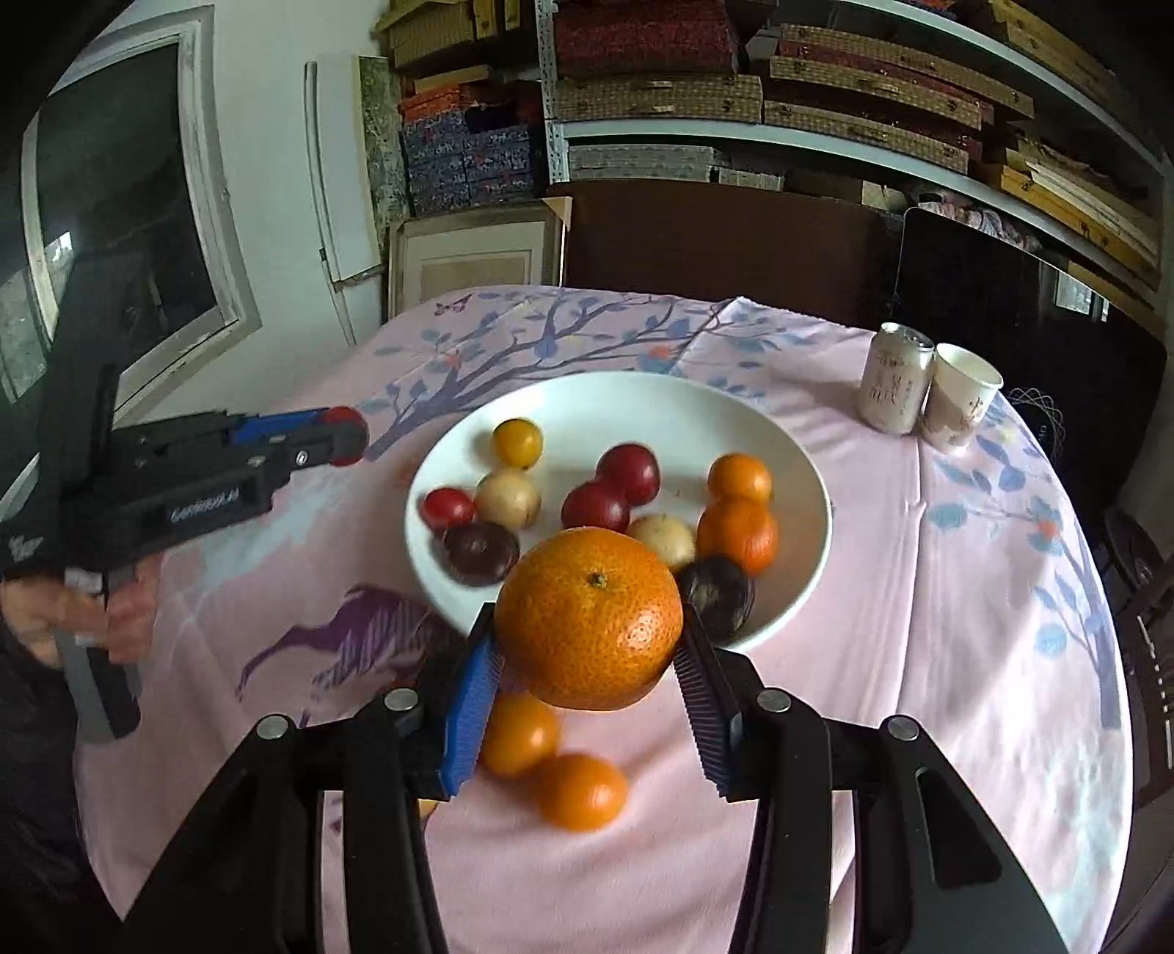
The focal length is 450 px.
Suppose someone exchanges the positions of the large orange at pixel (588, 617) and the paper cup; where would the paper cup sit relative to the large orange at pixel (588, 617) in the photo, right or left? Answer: left
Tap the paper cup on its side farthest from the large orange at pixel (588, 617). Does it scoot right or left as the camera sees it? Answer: left
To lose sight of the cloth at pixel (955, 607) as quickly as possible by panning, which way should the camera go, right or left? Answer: left
